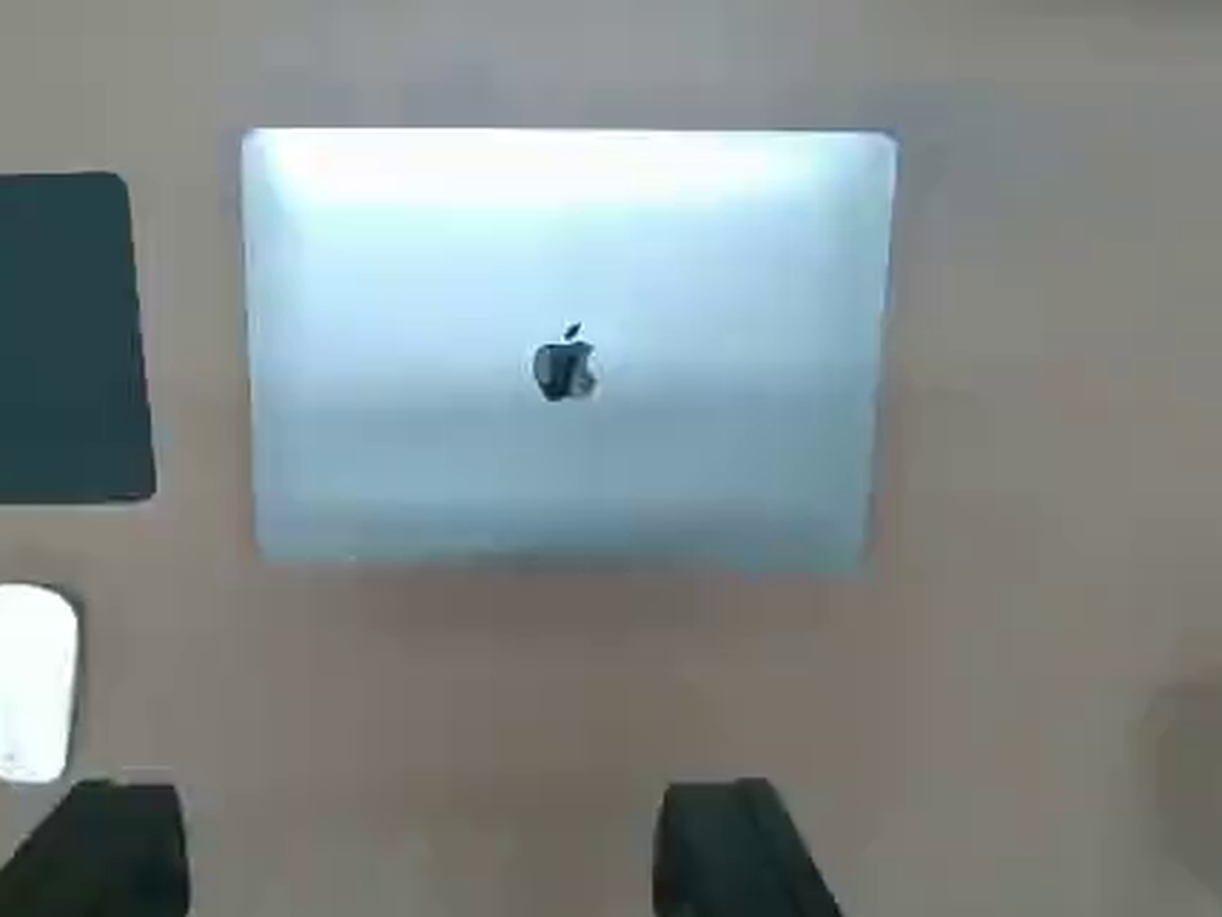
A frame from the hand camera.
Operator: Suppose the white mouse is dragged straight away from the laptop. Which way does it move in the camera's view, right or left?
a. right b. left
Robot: b
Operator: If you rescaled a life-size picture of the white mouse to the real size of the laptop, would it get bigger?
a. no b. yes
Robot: b
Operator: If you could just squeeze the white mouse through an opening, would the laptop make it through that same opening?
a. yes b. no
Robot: b
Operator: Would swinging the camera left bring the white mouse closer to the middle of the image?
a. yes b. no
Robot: a
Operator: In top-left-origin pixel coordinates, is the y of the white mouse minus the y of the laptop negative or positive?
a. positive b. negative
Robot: a
